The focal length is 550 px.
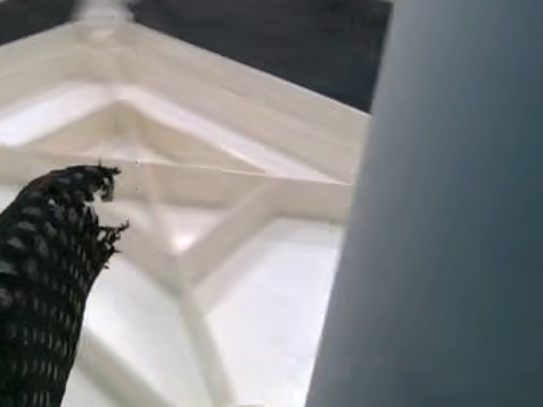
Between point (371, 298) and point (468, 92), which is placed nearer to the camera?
point (468, 92)

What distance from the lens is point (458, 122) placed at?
40mm

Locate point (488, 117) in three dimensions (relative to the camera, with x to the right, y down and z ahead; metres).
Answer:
(0.017, -0.007, 0.044)

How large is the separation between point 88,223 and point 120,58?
0.40 meters

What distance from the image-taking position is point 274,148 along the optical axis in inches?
14.80

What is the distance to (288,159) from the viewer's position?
0.37 meters

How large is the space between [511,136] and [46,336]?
0.06 metres

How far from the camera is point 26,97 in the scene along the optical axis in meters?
0.41

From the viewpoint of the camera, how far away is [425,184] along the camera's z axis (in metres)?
0.04

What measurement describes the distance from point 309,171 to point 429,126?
32.4 cm

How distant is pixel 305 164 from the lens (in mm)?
365

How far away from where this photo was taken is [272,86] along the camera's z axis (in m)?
0.38

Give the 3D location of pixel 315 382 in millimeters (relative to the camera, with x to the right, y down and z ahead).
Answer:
(6, 25, 79)

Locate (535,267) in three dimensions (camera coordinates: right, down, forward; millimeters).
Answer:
(27, 7, 60)

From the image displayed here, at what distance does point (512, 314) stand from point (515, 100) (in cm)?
1.9

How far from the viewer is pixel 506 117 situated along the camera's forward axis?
0.157ft

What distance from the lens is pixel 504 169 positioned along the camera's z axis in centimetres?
4.3

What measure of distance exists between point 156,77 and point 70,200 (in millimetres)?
371
